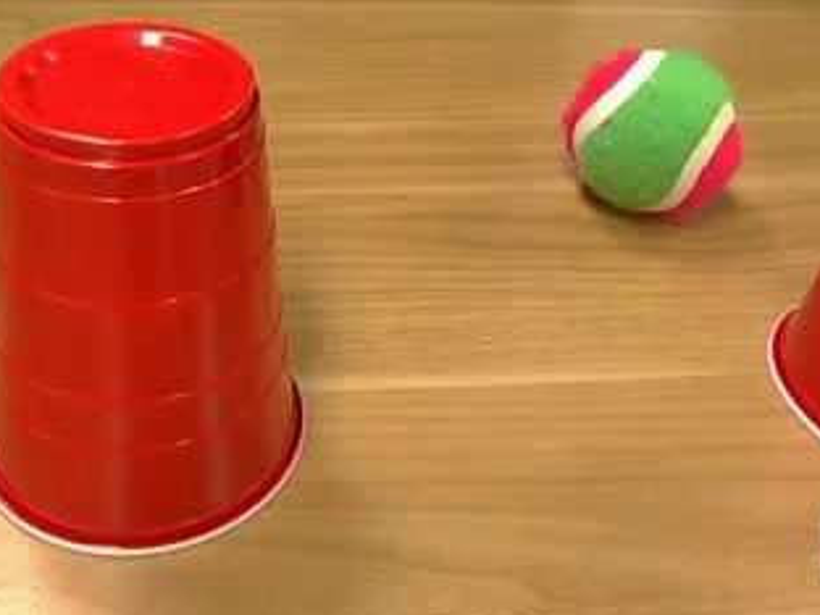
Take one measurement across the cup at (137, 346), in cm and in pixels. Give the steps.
Actual size ~ 13.5 cm
Opposite edges: (137, 24), (137, 553)
Size in pixels = 553 - 24 = 529 px
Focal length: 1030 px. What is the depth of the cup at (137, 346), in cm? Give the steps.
Depth = focal length * actual size / size in pixels = 1030 * 13.5 / 529 = 26.3 cm
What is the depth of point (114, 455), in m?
0.25
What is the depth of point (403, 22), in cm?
55.1
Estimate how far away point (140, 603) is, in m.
0.25
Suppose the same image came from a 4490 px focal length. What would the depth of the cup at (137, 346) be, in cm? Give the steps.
Depth = focal length * actual size / size in pixels = 4490 * 13.5 / 529 = 114.6 cm
